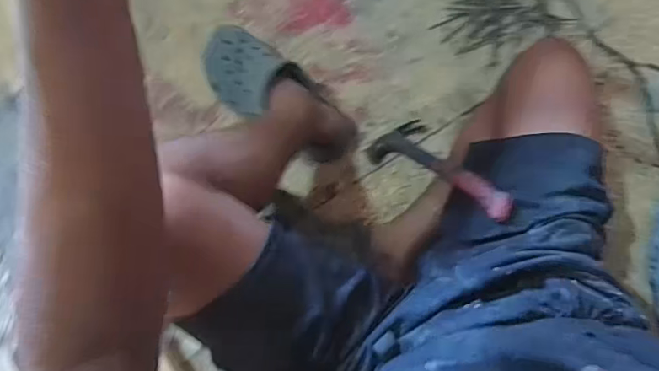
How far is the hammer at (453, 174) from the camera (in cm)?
73.7
